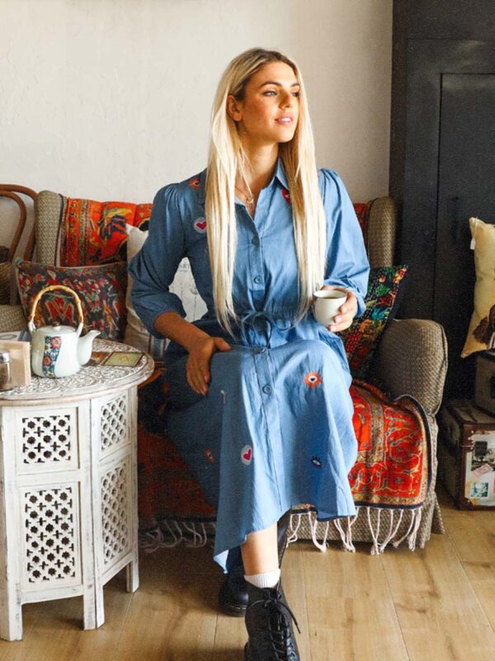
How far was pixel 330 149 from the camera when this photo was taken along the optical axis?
2807 millimetres

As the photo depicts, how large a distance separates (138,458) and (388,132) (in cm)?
149

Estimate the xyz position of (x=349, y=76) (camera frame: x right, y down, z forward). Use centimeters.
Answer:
(35, -88, 276)

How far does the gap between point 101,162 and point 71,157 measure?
0.11 m

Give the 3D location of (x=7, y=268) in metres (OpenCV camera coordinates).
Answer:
(-0.78, -0.20, 2.59)

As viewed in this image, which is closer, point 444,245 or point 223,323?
point 223,323

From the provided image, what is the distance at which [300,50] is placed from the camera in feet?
9.01

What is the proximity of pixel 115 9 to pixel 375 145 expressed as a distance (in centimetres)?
101

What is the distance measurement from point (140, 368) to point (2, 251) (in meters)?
1.18

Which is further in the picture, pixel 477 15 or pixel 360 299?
pixel 477 15

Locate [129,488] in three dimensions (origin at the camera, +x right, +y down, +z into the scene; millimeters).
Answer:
(-272, 363, 1822)

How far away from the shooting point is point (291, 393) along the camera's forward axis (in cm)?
167

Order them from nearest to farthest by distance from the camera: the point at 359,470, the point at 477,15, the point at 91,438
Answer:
the point at 91,438
the point at 359,470
the point at 477,15

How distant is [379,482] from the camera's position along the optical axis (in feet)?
6.79

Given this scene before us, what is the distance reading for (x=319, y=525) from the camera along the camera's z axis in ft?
6.99

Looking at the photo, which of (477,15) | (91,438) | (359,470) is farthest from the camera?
(477,15)

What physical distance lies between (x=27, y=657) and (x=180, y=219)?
1024 millimetres

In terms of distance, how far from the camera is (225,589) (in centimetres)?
183

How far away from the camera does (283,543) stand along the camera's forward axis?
1.81 m

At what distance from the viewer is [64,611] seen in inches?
71.4

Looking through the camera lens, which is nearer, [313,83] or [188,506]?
[188,506]

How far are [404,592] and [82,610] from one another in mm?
758

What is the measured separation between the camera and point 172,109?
2783 mm
